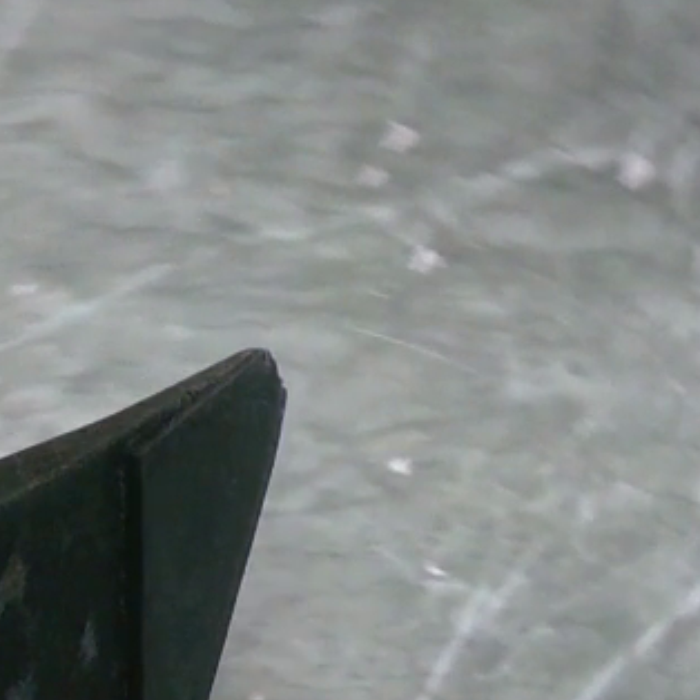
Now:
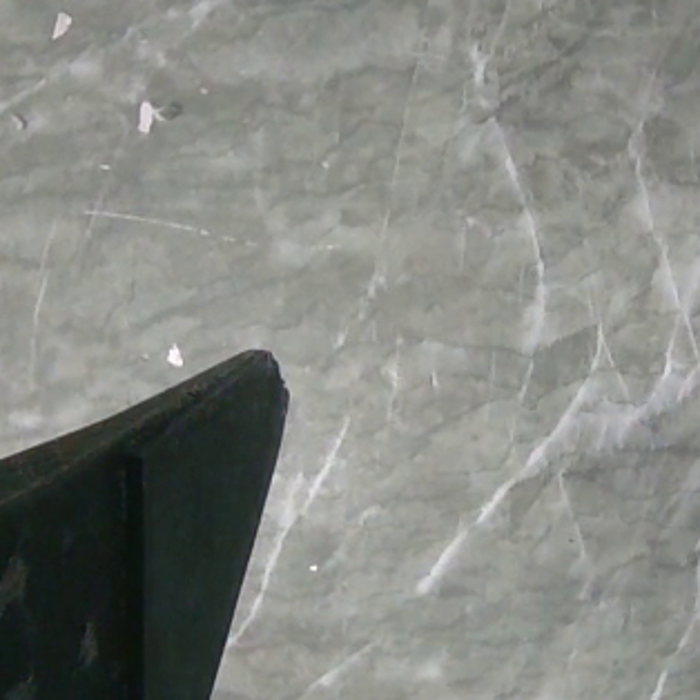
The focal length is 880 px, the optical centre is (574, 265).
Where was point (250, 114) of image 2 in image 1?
[511, 271]
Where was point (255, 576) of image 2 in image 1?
[425, 677]
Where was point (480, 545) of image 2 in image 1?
[632, 674]
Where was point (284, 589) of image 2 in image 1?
[448, 694]
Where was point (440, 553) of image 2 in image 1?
[595, 678]
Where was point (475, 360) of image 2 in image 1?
[658, 504]
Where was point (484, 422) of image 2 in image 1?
[656, 561]
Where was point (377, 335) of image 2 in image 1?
[579, 471]
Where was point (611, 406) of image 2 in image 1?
out of view
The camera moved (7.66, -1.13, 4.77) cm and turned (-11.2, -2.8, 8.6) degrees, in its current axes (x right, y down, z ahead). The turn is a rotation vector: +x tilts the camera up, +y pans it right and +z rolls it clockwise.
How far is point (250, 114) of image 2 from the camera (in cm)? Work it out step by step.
Match in image 1: (511, 271)
Lens distortion: small
Corrected for the turn = (511, 271) rotated by (11.2, 2.8, -8.6) degrees = (542, 104)
Shift in x = 542 − 250 = 292 px
Pixels from centre = 542 − 574 = -32 px
Depth = (focal length × move right − pixels from centre × move ahead) ÷ shift = (880 × 7.66 − (-32) × 4.77) ÷ 292 = (6740.8 − (-152.64)) ÷ 292 = 6893.44 ÷ 292 = 23.6 cm
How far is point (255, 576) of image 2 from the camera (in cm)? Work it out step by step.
Match in image 1: (425, 677)
Lens distortion: small
Corrected for the turn = (425, 677) rotated by (11.2, 2.8, -8.6) degrees = (524, 494)
Shift in x = 524 − 255 = 269 px
Pixels from centre = 524 − 574 = -50 px
Depth = (focal length × move right − pixels from centre × move ahead) ÷ shift = (880 × 7.66 − (-50) × 4.77) ÷ 269 = (6740.8 − (-238.5)) ÷ 269 = 6979.3 ÷ 269 = 25.9 cm
